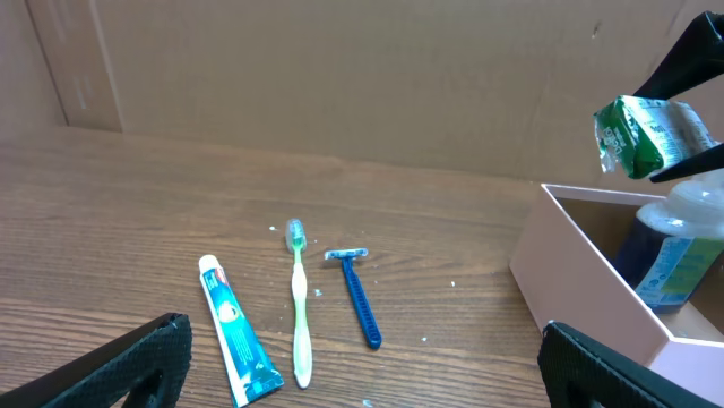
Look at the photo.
- the blue razor at pixel column 343, row 254 sideways correction: 2.0 centimetres left
- depth of the blue razor at pixel column 343, row 254: 37.0 centimetres
